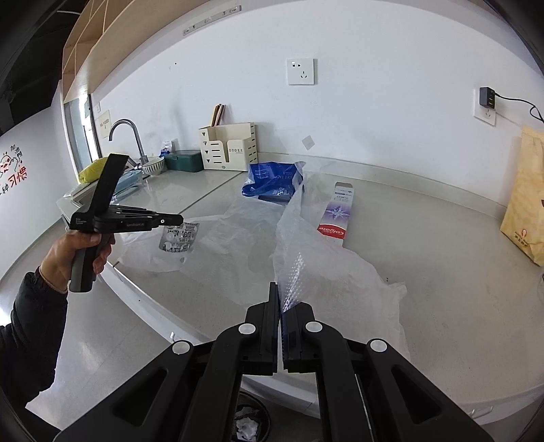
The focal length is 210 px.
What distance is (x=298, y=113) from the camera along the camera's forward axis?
0.592 metres

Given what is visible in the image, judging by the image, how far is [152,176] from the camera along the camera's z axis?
32.67 inches

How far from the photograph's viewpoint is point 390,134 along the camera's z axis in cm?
50.2

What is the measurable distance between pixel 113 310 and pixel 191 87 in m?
1.467

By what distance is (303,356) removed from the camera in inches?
2.62

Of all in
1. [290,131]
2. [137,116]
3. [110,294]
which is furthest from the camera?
[110,294]

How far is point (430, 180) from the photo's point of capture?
50.2 cm

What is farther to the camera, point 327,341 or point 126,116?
point 126,116

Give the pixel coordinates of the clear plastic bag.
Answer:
(322, 272)

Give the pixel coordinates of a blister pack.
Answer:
(178, 237)

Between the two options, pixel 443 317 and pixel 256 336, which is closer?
pixel 256 336

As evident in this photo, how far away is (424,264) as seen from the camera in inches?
12.01

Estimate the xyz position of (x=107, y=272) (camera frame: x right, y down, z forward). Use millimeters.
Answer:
(-412, 93, 393)

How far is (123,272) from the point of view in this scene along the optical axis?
33.1 cm

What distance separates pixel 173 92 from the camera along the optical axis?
2.352 ft

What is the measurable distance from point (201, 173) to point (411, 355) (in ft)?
2.682

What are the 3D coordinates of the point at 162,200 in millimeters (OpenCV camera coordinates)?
(-347, -106, 585)

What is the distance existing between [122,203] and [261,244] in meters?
0.610

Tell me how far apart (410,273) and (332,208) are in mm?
190
